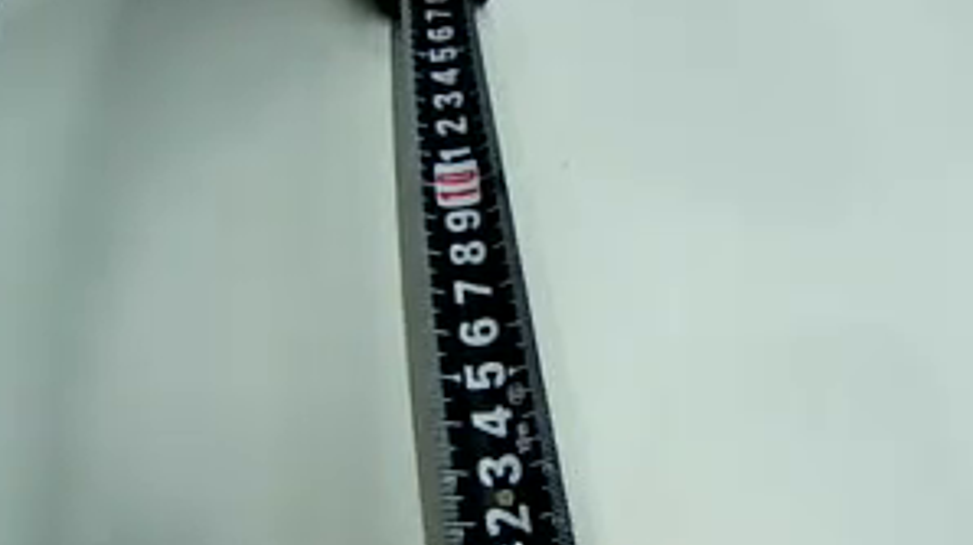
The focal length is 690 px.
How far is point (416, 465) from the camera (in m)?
0.141
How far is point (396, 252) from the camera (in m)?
0.170
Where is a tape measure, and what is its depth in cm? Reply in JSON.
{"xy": [494, 468], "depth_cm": 12.6}
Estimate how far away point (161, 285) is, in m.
0.165
